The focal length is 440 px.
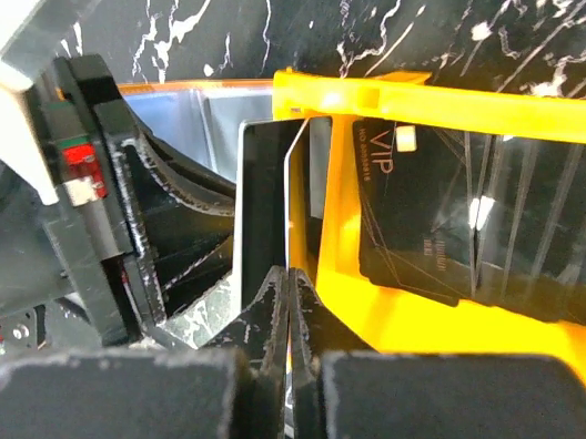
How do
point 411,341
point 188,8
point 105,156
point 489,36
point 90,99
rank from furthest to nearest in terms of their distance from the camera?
point 188,8 > point 411,341 > point 489,36 > point 90,99 > point 105,156

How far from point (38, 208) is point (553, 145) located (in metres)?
0.186

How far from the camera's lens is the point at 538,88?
0.176m

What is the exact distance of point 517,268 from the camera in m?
0.195

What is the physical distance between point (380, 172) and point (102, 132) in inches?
5.00

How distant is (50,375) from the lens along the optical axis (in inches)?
1.32

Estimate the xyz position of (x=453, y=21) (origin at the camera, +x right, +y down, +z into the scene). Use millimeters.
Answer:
(67, -83, 181)

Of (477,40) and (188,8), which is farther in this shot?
(188,8)

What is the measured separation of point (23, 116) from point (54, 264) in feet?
0.190

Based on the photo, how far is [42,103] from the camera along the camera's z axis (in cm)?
13.7

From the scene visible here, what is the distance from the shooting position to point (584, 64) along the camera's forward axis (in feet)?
0.550

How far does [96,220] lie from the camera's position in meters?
0.140

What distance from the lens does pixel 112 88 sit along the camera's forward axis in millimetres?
154

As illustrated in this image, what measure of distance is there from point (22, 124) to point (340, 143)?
138 millimetres

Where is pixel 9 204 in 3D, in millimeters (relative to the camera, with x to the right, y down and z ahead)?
(-89, -5, 136)

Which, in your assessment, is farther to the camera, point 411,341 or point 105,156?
point 411,341

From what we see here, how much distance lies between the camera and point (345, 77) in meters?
0.207

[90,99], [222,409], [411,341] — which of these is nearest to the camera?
[222,409]

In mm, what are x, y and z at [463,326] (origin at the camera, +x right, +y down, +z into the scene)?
(79, 50, 200)

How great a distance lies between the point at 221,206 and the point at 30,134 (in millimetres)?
82

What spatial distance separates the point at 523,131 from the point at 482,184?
0.074 meters

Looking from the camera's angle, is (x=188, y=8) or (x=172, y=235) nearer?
(x=172, y=235)

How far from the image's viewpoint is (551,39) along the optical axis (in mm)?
169
